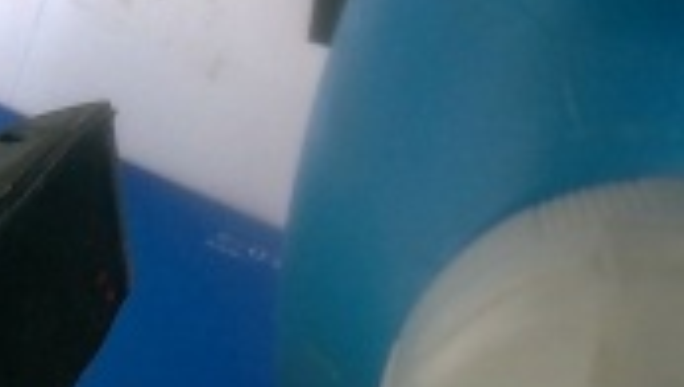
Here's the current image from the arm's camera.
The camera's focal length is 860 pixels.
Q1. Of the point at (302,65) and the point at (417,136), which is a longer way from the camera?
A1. The point at (302,65)

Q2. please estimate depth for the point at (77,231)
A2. 9.4cm

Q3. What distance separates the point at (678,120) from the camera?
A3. 6.0cm

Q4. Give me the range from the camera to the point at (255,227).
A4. 37.0cm

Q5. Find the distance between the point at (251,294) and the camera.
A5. 32.5cm

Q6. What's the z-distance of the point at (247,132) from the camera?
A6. 36.6cm

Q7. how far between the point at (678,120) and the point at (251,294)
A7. 27.3cm

